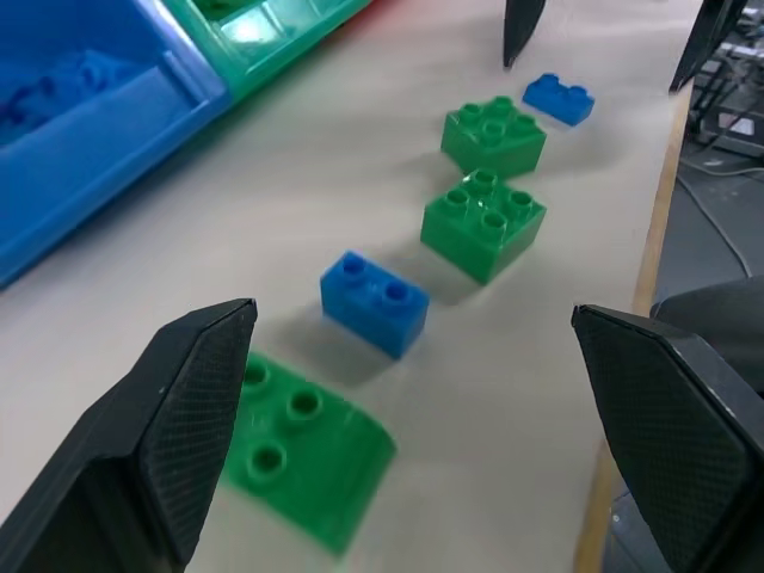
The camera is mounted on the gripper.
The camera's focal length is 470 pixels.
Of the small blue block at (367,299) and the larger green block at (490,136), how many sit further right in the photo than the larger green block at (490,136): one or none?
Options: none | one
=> none
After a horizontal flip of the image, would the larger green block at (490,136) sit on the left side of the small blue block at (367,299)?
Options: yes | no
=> yes
